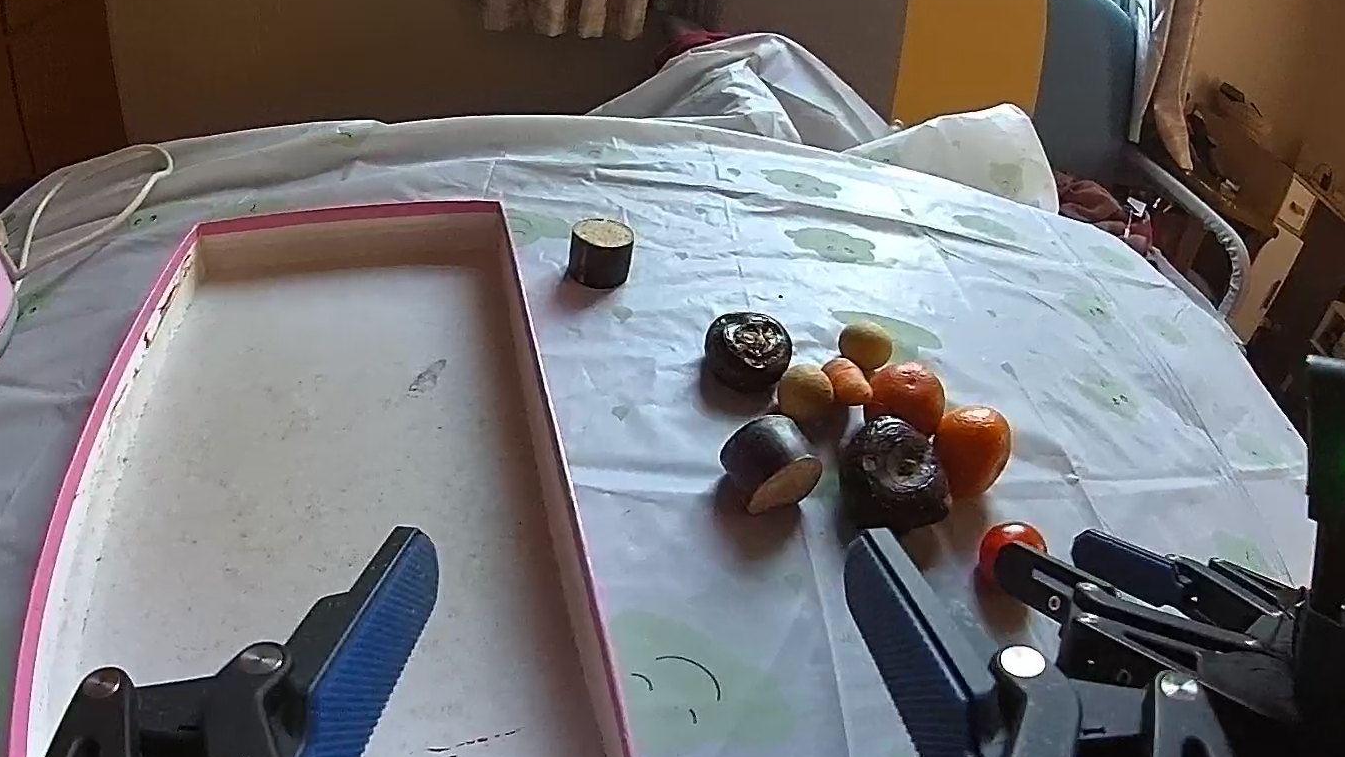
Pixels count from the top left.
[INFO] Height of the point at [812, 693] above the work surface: 0.0 inches.
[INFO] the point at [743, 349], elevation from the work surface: 0.6 inches.
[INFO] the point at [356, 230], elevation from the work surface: 0.7 inches.
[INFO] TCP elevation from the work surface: 3.0 inches.
